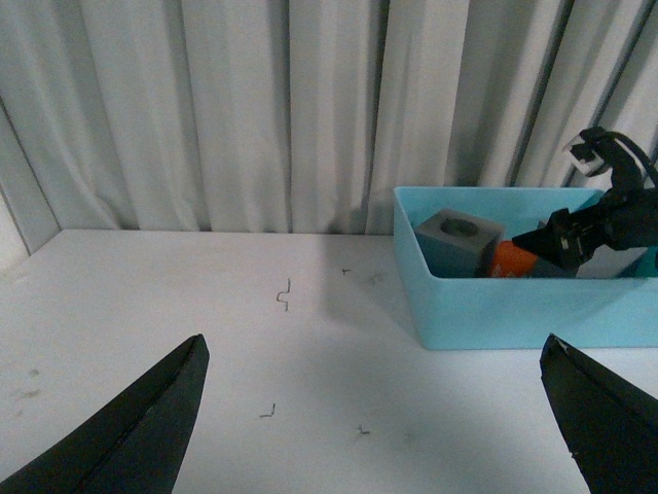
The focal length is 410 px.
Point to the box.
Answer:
(514, 308)

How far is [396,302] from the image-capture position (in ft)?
1.756

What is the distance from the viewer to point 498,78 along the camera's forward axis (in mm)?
555

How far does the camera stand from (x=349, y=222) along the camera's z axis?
2.207 ft

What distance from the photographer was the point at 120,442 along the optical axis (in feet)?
0.216

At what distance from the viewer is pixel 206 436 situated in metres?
0.369

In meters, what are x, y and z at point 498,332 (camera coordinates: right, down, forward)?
(0.184, 0.087, 0.444)

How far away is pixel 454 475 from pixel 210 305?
0.340 meters

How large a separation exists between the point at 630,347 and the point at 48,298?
0.717 m

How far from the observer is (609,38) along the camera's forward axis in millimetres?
507

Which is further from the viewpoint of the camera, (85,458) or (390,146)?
(390,146)

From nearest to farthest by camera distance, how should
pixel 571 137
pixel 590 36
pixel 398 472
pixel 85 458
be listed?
pixel 85 458, pixel 398 472, pixel 590 36, pixel 571 137

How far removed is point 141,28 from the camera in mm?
499

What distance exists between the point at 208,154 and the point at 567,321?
1.649 feet

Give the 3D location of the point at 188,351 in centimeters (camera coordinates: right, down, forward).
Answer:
(-3.1, 2.2, 9.0)

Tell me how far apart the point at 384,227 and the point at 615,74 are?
37.8 cm

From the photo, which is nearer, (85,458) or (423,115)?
(85,458)

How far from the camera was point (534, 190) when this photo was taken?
60.2 cm
